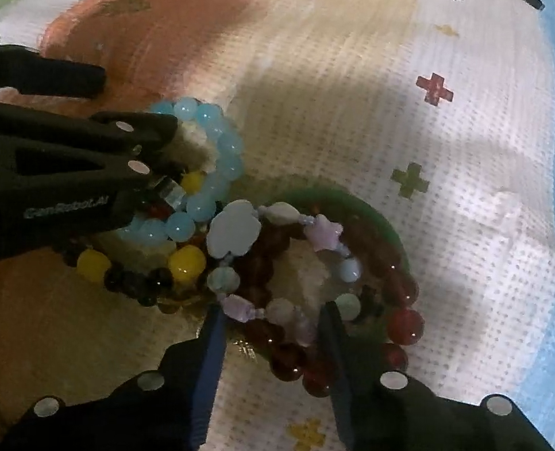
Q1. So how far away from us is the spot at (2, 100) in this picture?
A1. Around 0.154 m.

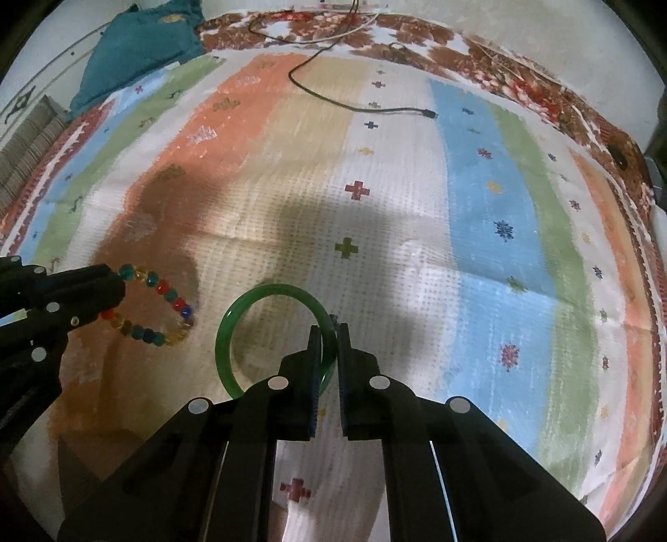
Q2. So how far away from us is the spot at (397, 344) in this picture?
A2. Around 0.157 m.

